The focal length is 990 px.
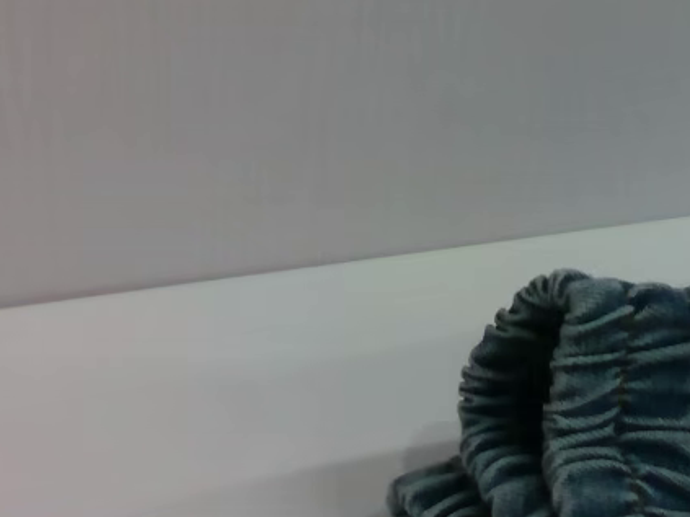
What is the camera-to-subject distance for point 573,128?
1.488 ft

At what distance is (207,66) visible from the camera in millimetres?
389

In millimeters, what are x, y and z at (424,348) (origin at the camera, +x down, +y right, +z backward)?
(36, 32, -400)

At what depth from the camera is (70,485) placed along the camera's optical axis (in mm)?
339

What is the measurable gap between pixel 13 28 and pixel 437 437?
8.34 inches

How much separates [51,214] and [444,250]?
6.96 inches

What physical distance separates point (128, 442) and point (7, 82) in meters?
0.140

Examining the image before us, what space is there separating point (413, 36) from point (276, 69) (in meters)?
0.058

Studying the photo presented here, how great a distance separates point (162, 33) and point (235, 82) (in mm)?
35

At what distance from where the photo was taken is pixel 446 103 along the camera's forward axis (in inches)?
16.84

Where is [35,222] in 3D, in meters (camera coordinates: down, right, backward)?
(-0.015, -0.126, -0.413)

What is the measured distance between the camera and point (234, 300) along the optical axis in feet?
1.395

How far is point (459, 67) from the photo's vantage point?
418 millimetres

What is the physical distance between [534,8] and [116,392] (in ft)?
0.745

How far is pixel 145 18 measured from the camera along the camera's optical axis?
372 mm

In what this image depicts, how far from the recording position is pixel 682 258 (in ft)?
1.511

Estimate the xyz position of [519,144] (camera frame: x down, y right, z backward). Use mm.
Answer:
(-52, 80, -452)

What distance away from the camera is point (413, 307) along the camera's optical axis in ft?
1.387
